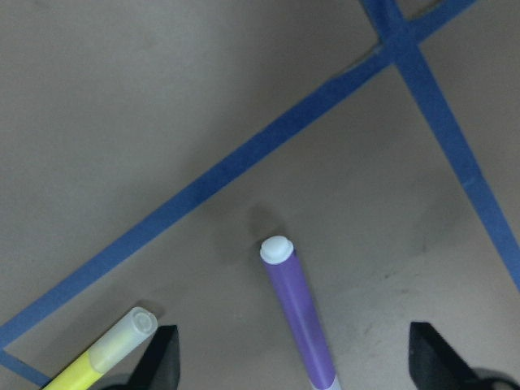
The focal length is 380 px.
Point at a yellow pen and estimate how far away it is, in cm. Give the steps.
Location: (136, 327)
Edges: (92, 344), (112, 367)
Span in pixels = sqrt((112 - 92)^2 + (367 - 344)^2) = 30 px
Real span ≈ 1.5 cm
Distance from the camera = focal length * real span / span in pixels = 380 * 1.5 / 30 = 19.0 cm
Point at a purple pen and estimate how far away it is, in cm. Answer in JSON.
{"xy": [277, 252], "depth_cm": 16.3}
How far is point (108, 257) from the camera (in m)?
0.171
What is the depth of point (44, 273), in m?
0.172
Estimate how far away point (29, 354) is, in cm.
19.5
